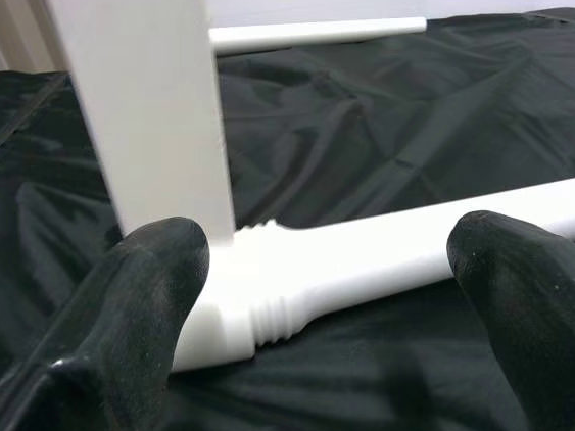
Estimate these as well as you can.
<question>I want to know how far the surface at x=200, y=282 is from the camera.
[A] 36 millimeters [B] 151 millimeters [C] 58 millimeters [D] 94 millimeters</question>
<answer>D</answer>
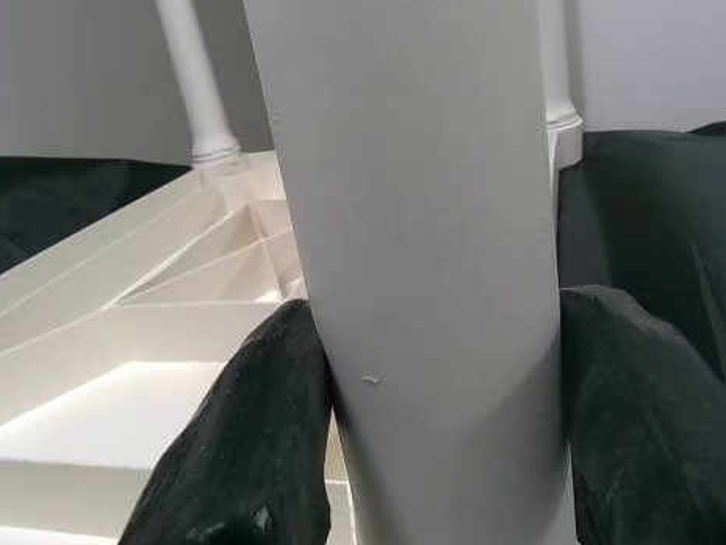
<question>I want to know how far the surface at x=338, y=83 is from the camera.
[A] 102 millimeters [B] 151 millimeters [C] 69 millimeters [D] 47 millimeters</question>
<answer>C</answer>
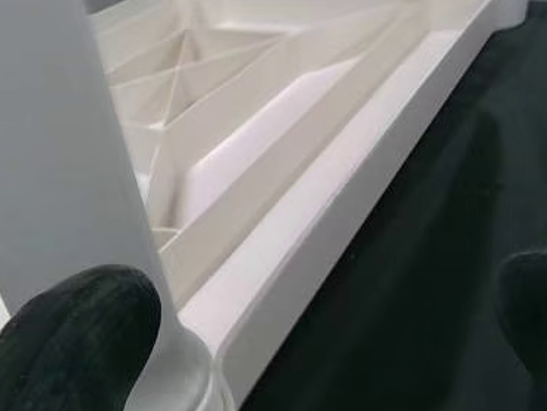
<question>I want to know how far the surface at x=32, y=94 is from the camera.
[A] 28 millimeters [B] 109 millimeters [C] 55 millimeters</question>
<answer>B</answer>
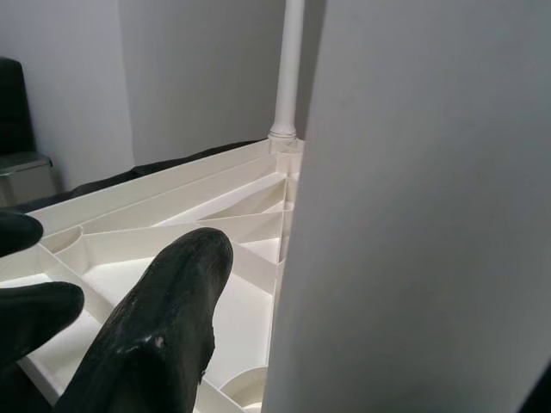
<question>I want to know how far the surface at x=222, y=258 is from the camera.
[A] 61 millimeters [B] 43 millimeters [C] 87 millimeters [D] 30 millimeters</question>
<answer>C</answer>
